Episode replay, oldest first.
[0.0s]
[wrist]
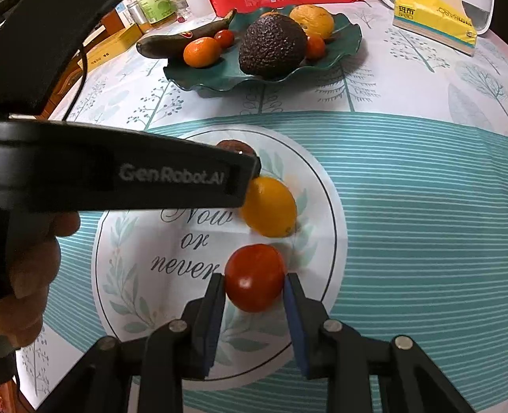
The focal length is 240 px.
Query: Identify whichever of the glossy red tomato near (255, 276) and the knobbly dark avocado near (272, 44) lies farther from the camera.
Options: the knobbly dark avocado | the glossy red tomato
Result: the knobbly dark avocado
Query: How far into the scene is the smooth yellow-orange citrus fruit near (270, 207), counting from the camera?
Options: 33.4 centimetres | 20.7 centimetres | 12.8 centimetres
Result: 12.8 centimetres
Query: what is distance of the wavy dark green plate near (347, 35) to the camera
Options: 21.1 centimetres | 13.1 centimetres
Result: 21.1 centimetres
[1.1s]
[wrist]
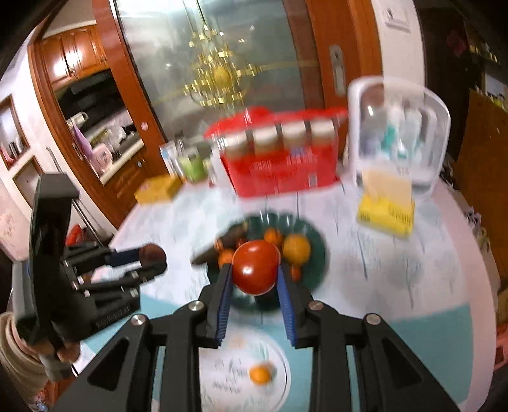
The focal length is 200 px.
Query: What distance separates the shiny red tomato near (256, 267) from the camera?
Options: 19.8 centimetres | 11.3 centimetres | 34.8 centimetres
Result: 11.3 centimetres
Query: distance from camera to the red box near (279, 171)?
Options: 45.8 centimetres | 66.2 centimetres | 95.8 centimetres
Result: 45.8 centimetres
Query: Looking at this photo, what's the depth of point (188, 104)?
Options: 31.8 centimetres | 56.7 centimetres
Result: 56.7 centimetres
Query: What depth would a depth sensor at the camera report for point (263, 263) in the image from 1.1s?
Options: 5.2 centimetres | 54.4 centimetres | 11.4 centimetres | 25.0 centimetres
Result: 11.4 centimetres
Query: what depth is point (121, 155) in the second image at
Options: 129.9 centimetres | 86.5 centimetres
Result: 129.9 centimetres
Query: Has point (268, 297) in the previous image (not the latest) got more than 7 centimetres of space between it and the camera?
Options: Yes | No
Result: Yes
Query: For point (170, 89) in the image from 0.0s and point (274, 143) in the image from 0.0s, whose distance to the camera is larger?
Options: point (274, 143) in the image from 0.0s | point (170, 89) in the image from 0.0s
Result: point (170, 89) in the image from 0.0s
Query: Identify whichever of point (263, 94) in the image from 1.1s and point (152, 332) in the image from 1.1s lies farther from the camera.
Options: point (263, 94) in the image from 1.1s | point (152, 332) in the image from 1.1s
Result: point (263, 94) in the image from 1.1s
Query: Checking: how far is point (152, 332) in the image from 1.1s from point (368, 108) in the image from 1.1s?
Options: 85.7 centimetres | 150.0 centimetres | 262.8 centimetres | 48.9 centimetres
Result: 48.9 centimetres
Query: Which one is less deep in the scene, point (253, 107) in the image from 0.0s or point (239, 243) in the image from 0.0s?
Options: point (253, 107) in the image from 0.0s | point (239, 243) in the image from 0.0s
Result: point (239, 243) in the image from 0.0s
